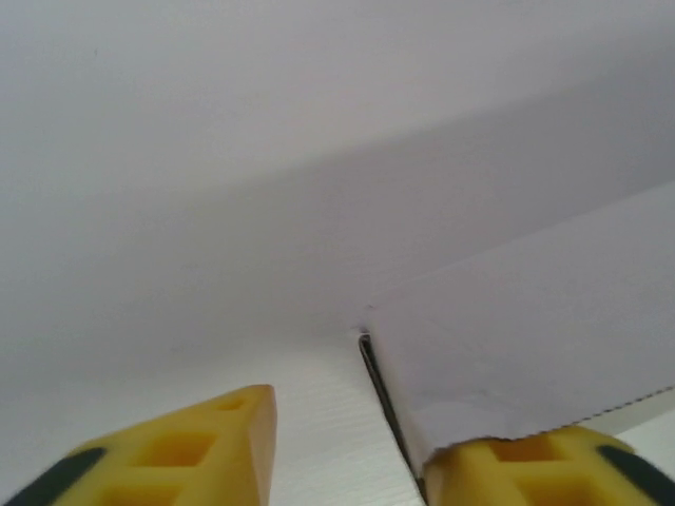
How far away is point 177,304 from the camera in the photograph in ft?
0.630

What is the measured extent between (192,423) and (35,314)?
0.164m

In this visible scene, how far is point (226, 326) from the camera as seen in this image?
190mm

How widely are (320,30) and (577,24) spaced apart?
0.453 ft

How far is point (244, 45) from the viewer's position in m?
0.215

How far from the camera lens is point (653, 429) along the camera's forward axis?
0.606ft

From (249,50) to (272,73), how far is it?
0.060 feet

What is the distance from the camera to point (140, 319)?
19.0 cm

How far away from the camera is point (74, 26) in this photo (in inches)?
8.46

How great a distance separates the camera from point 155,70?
0.694ft

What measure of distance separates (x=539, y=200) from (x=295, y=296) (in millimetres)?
128

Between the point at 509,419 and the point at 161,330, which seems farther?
the point at 161,330

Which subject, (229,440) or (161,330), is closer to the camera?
(229,440)

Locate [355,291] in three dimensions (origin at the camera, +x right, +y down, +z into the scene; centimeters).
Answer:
(1.0, 1.8, 19.4)

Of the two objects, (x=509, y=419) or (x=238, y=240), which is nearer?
(x=509, y=419)

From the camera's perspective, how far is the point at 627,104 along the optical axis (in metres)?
0.212

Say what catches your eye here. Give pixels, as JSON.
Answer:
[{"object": "paper box", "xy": [527, 338]}]

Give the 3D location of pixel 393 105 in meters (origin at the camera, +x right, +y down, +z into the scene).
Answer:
(0.030, -0.075, 0.210)
